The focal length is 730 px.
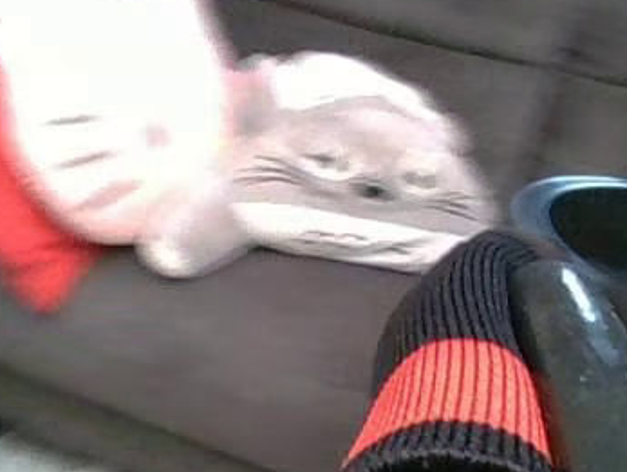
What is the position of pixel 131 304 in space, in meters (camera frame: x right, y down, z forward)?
(-0.226, 0.087, 0.941)

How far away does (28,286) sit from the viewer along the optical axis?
0.942 m

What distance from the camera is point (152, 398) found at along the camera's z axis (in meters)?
0.957

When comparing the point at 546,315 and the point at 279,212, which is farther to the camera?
the point at 279,212

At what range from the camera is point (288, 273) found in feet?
3.265

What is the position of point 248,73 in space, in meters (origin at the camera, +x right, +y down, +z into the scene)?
(-0.100, -0.258, 1.209)

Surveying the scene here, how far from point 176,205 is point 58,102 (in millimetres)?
180

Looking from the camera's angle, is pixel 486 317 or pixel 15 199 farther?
pixel 15 199

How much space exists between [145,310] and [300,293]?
196 mm

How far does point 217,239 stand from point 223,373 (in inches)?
6.87

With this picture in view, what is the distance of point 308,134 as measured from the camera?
1025 mm

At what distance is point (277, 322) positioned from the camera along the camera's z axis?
932 millimetres

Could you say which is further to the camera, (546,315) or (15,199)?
(15,199)

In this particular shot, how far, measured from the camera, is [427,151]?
100.9 cm

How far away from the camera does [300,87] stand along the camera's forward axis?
44.38 inches

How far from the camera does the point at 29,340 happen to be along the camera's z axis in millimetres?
981

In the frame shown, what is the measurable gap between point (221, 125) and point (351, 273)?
284 millimetres

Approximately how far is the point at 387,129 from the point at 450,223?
0.154 meters

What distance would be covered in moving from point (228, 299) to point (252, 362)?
0.088m

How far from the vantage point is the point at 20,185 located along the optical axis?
942 millimetres

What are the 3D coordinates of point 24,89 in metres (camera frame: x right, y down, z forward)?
(-0.335, -0.170, 0.909)
